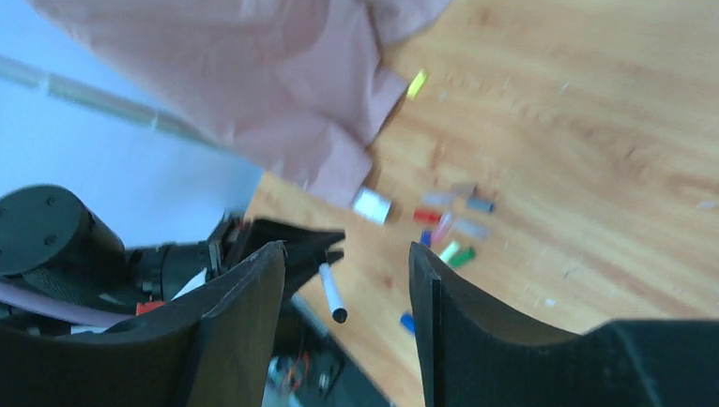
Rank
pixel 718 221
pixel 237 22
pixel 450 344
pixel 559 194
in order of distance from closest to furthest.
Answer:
pixel 450 344
pixel 718 221
pixel 559 194
pixel 237 22

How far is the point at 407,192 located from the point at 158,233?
476 mm

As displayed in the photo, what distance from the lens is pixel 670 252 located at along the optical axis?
33.1 centimetres

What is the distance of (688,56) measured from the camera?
340 mm

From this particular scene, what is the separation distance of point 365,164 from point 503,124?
17.9cm

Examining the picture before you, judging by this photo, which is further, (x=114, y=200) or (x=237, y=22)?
(x=114, y=200)

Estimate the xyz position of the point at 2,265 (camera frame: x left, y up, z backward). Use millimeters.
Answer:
(190, -33, -214)

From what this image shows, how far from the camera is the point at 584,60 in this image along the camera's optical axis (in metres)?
0.396

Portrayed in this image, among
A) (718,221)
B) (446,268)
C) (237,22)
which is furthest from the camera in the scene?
(237,22)

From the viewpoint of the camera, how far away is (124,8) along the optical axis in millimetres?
376

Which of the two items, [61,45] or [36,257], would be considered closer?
[36,257]

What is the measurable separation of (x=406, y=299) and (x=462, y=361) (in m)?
0.445

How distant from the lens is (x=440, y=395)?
0.086 meters

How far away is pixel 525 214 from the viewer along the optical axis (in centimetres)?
41.6

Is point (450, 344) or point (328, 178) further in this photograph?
point (328, 178)

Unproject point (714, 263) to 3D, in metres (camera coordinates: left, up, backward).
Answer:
(-0.278, -0.047, -0.311)

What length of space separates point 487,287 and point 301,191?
13.55 inches

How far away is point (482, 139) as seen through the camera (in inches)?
18.09

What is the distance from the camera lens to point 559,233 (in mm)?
391

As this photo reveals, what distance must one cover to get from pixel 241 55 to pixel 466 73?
27.6 centimetres

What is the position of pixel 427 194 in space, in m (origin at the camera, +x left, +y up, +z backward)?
(-0.084, 0.011, -0.500)

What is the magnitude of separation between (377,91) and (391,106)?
3.0 centimetres

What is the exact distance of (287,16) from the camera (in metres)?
0.501
